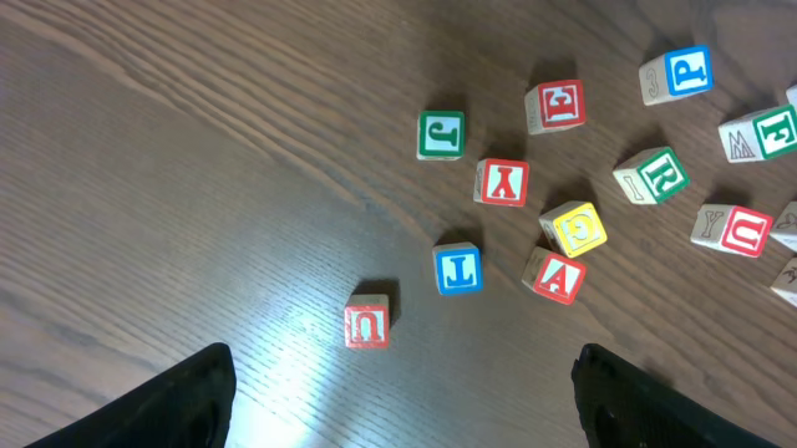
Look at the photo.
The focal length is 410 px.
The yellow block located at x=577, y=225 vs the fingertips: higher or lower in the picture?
The yellow block located at x=577, y=225 is higher in the picture.

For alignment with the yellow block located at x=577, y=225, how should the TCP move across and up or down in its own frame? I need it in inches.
Move 4.8 inches right and 2.0 inches down.

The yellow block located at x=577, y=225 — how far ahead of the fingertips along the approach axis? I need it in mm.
178 millimeters more.

